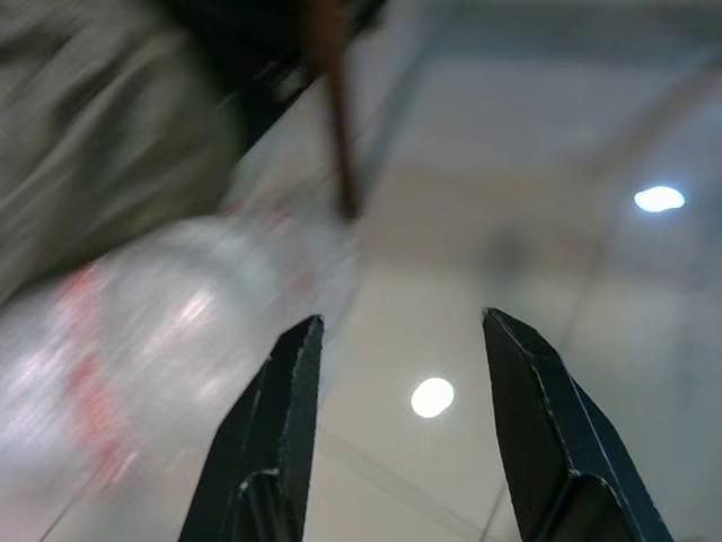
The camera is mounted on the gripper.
Work out how far the point at column 394, row 224 is from the point at column 79, row 489. In mm, please. No need to be exact.
641 mm.
How much deeper does the point at column 538, row 220 sit in the image than the point at column 104, row 279 (mm)? No need to be exact.
346 mm.
Is the camera more than 1000 mm away from the point at column 578, row 252?
No.
So how far away from us is the point at column 79, row 489 in this picture (mm)? No need to be exact.
636 mm.
Which of the point at column 578, row 241 and the point at column 19, row 137 is the camera farther from?
The point at column 578, row 241.
Find the depth of the point at column 394, row 224. In mm, please. No need to be exact.
857 mm.
